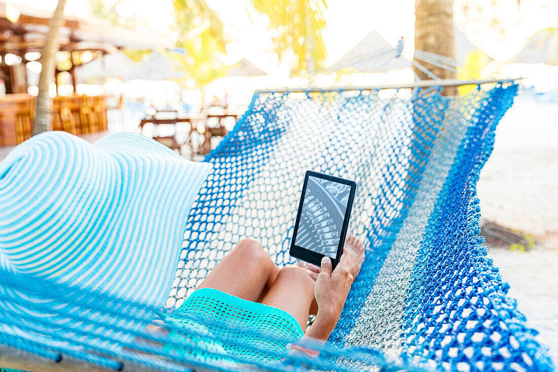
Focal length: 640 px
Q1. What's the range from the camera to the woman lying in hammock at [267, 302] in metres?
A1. 1.43

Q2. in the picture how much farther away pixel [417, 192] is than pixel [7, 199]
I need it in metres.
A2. 0.61

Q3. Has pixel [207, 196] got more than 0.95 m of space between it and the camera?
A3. Yes

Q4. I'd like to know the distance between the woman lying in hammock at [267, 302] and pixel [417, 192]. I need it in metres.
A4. 0.52

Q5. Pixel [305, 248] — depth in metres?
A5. 1.56

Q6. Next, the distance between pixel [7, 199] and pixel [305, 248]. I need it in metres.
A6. 0.72

